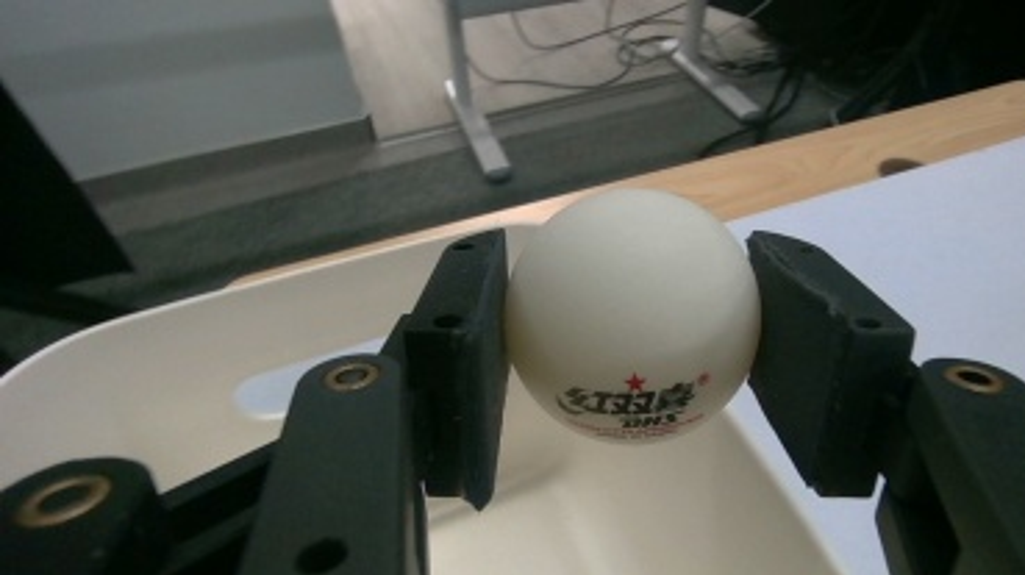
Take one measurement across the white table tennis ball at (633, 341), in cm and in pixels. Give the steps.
Real size ≈ 4.4 cm
Edge pixels: (633, 190), (633, 443)
Size in the image = 443 - 190 = 253 px
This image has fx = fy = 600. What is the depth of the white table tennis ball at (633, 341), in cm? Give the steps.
Depth = focal length * real size / size in the image = 600 * 4.4 / 253 = 10.4 cm
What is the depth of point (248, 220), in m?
1.422
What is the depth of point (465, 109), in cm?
168.6
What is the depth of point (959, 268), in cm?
40.3
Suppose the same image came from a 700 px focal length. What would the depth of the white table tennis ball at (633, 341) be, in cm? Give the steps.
Depth = focal length * real size / size in the image = 700 * 4.4 / 253 = 12.2 cm
